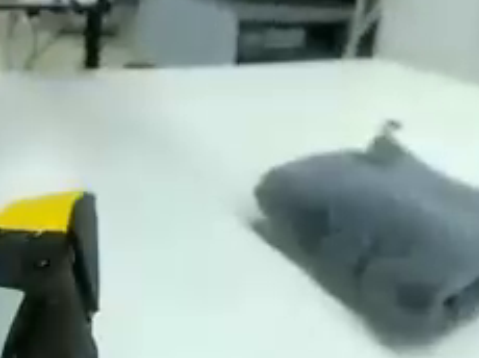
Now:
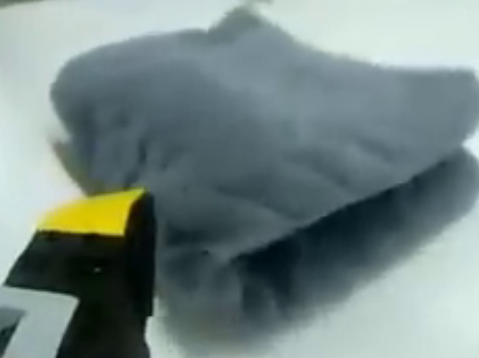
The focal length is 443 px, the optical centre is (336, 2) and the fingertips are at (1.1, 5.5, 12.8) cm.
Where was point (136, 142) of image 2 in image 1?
[363, 238]
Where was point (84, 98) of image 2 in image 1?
[301, 204]
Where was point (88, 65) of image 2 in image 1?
[292, 176]
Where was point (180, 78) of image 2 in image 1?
[382, 199]
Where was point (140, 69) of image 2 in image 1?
[345, 186]
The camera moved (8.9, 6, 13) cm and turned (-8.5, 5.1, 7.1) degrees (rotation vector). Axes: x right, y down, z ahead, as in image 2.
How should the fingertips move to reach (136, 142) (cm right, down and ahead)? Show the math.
In image 1: (363, 238)
Lens distortion: too large to triangulate
Depth by eye: about 15.4 cm
Right of the camera: about -7.8 cm
Down from the camera: about 5.5 cm
From the fingertips = (right, down, depth) - fingertips = (-7.8, 5.5, 15.4) - (1.1, 5.5, 12.8) = (-8.9, 0.0, 2.6) cm
Between the fingers? no
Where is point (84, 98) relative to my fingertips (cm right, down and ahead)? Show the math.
In image 1: (301, 204)
Lens distortion: too large to triangulate
Depth by eye: about 18.7 cm
Right of the camera: about -12.3 cm
Down from the camera: about 4.7 cm
From the fingertips = (right, down, depth) - fingertips = (-12.3, 4.7, 18.7) - (1.1, 5.5, 12.8) = (-13.4, -0.8, 5.9) cm
Between the fingers? no
